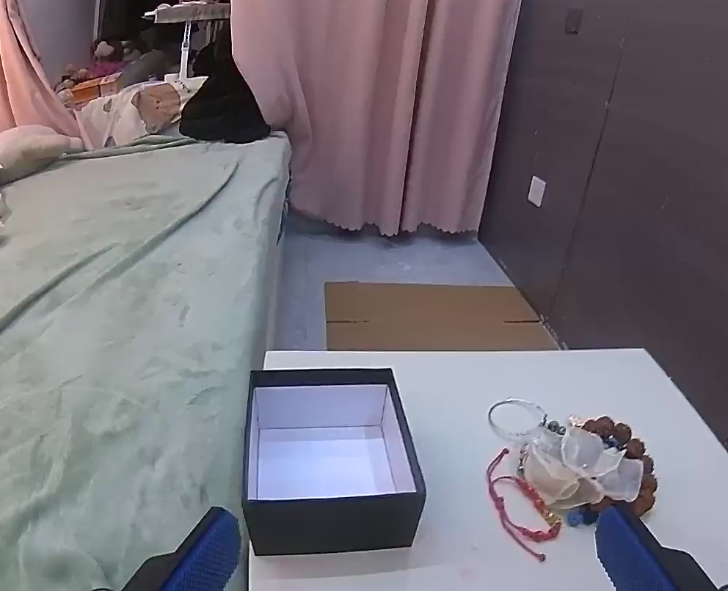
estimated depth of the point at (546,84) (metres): 1.32
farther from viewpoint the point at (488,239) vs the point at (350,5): point at (488,239)
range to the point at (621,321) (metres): 0.98
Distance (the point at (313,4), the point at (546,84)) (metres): 0.85
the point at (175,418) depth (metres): 0.34
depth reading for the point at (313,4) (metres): 1.38
